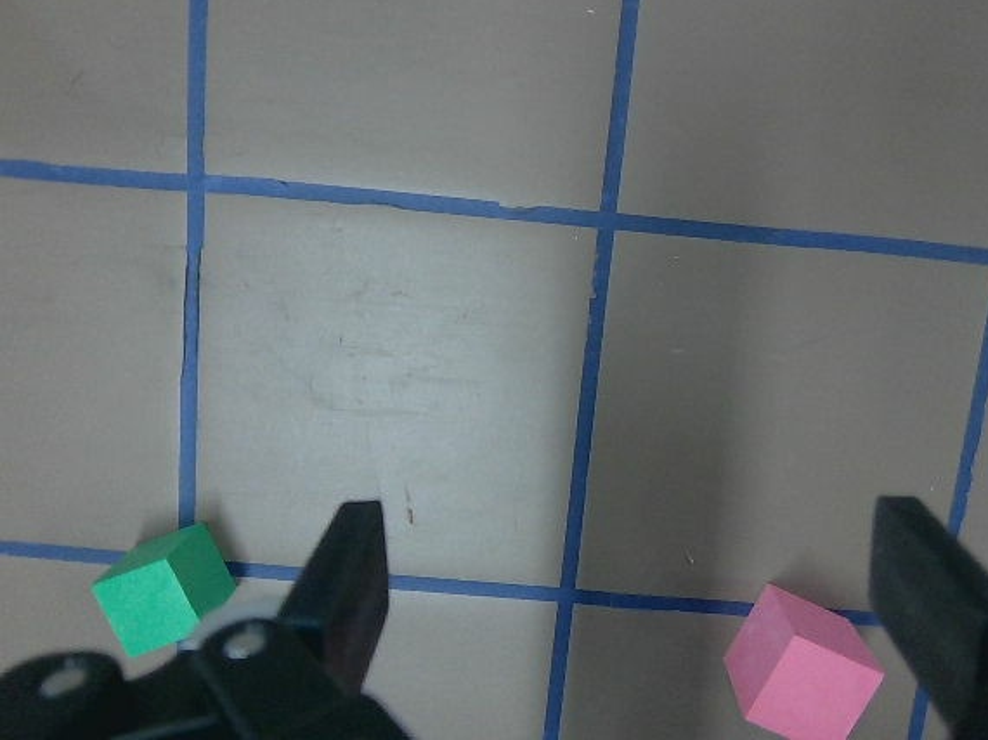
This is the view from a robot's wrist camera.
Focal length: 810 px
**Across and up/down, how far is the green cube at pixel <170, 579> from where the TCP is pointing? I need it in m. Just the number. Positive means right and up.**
[-0.238, -0.162]

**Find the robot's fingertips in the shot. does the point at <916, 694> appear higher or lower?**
lower

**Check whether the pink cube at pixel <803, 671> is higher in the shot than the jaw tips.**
no

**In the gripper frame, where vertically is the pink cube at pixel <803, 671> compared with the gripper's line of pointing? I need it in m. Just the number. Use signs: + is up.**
-0.220

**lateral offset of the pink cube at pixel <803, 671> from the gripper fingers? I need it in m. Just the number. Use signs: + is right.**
0.116

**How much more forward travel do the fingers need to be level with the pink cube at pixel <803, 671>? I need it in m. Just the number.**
0.265

